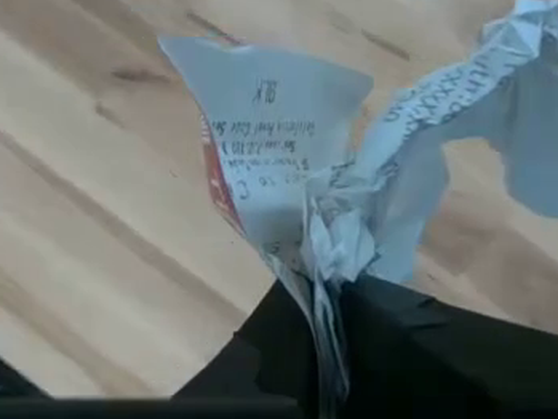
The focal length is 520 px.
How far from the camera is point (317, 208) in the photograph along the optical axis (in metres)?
0.10

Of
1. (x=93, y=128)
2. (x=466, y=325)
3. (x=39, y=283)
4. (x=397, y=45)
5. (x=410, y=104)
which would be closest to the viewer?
(x=466, y=325)

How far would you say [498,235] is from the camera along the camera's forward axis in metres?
0.26

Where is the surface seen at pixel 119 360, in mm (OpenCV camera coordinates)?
(-101, 96, 325)

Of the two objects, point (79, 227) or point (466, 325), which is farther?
point (79, 227)

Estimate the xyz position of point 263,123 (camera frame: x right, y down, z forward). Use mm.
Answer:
(-4, -19, 113)

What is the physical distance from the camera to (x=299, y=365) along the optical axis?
6.4cm

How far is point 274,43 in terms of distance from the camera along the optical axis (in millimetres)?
250

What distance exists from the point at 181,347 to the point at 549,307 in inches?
8.00

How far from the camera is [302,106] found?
0.372ft

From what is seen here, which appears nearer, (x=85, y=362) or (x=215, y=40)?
(x=215, y=40)

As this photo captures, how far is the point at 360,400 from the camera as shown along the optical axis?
0.08 metres

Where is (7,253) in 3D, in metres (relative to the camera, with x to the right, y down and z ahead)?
(-0.170, 0.028, 0.317)

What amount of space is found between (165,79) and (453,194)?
156 millimetres

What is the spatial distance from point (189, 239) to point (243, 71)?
187mm

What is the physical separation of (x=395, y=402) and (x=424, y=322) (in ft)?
0.04

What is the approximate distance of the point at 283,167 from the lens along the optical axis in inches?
4.37

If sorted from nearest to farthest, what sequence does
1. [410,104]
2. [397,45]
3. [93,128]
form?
[410,104] < [397,45] < [93,128]

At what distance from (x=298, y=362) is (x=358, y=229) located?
4.1 cm

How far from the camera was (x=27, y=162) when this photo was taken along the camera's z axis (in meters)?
0.30

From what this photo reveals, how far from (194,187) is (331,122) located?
0.18 meters

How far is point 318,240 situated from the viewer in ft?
0.32

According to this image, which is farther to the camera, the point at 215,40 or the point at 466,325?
the point at 215,40
